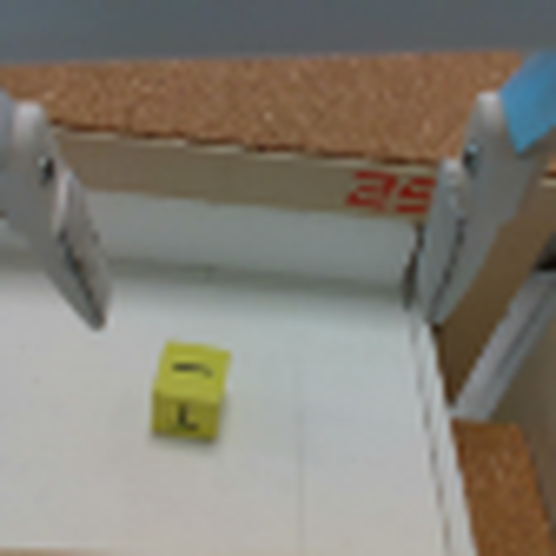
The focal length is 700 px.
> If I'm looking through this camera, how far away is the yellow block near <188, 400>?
13.6 inches
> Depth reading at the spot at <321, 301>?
17.6 inches
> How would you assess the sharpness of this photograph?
The photograph is rather blurry and lacks fine detail.
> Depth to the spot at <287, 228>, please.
16.9 inches
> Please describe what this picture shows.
A yellow block with dark markings rests on a white surface between two pale gripper fingers, with a brown speckled ledge and red markings behind it.
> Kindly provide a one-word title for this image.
Block
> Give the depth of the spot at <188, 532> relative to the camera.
13.1 inches
